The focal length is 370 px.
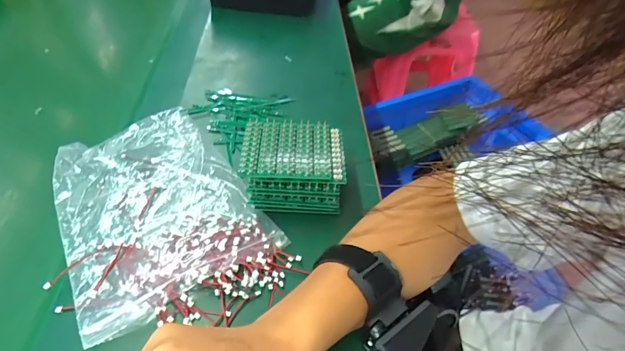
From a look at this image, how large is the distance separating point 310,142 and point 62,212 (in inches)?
9.82

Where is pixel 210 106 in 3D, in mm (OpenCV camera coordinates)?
(-136, -93, 500)

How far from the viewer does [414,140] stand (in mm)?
957

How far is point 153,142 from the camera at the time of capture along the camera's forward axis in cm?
43.8

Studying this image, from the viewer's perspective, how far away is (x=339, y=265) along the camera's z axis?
27.6cm

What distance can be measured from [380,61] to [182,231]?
112.2 cm

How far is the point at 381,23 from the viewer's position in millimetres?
1194

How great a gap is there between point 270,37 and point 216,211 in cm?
39.7

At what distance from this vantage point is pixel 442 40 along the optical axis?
4.490 feet

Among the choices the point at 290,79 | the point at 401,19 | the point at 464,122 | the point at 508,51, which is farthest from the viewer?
the point at 508,51

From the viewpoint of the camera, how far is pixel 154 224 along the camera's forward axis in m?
0.37

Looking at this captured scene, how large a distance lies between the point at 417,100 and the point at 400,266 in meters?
0.67

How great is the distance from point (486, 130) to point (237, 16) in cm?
72.2

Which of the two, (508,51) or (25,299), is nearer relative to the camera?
(25,299)

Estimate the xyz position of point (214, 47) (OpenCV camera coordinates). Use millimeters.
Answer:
(-159, -209, 603)

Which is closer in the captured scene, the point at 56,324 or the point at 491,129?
the point at 56,324

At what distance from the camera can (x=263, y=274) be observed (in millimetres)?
329

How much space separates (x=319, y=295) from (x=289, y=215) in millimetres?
138

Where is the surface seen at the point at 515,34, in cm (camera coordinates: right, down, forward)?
(93.1, -64.8, 164.8)

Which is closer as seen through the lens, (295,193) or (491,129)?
(295,193)

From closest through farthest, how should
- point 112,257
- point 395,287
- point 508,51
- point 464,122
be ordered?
point 395,287 → point 112,257 → point 464,122 → point 508,51

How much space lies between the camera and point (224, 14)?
0.69 meters

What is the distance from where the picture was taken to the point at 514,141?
1044mm
